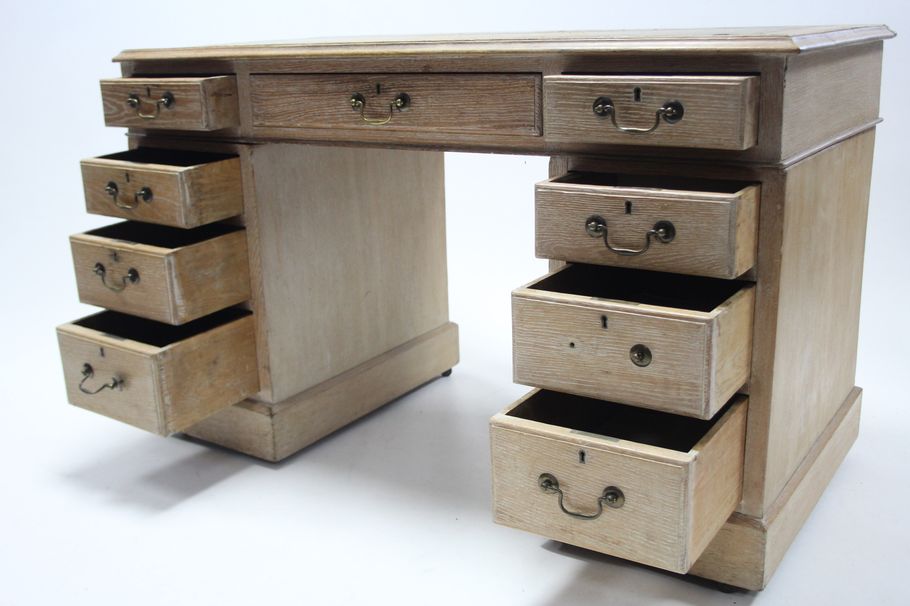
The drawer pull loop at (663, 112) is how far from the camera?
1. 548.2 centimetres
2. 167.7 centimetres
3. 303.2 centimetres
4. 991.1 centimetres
2
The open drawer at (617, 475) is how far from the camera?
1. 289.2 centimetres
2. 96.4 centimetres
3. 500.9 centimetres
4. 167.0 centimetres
4
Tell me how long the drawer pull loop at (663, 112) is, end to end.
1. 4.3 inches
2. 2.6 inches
1
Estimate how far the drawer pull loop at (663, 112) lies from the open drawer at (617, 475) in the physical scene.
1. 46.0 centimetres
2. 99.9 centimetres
1
